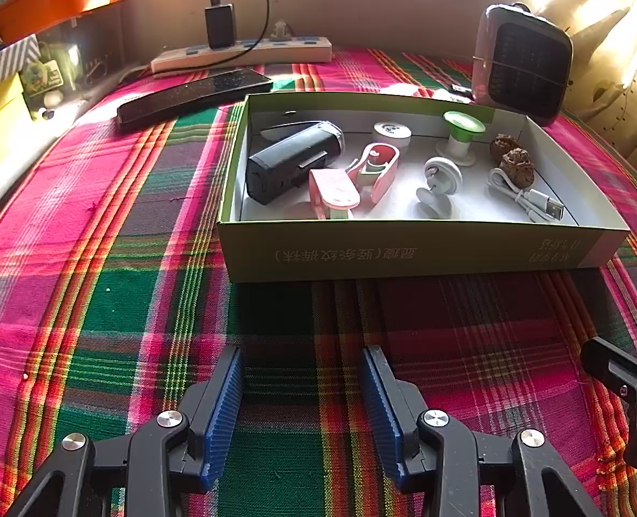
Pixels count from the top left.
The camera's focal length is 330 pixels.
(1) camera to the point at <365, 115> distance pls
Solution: 23.6cm
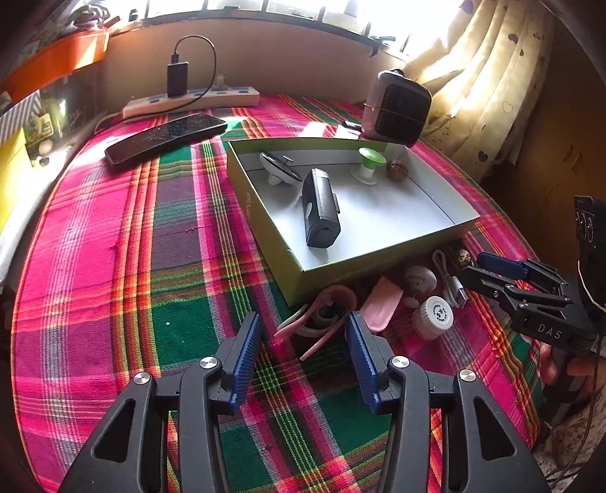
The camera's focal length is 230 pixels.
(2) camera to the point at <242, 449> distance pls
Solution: 8.3cm
